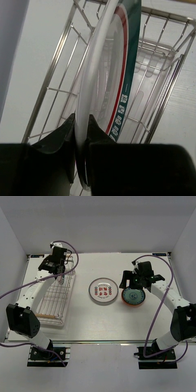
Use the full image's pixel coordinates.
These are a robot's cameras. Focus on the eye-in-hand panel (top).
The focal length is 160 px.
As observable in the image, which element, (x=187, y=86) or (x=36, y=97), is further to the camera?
(x=36, y=97)

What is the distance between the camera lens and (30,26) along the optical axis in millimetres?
419

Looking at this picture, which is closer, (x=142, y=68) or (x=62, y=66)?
(x=142, y=68)

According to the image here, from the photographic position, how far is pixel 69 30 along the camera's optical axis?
246 mm

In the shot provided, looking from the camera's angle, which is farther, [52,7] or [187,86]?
[52,7]

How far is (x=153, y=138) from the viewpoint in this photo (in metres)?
0.346

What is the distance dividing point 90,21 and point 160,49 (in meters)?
0.171

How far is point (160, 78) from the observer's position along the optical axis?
0.344 m

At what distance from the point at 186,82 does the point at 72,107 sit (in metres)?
0.250

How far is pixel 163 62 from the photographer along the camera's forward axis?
0.341 meters

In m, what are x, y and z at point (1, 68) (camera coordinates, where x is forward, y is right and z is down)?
(0.427, -0.267, -0.083)

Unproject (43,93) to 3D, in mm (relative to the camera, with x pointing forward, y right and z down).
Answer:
(249, -86, -7)

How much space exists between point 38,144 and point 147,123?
1.006ft

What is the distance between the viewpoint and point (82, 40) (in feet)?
1.237

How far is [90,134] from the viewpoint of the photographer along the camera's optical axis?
9.4 cm

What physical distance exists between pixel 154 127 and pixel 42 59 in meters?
0.321

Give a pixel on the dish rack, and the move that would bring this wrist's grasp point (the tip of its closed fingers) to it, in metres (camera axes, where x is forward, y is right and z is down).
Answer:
(50,78), offset (0.102, -0.060, -0.050)

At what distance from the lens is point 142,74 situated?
1.141ft
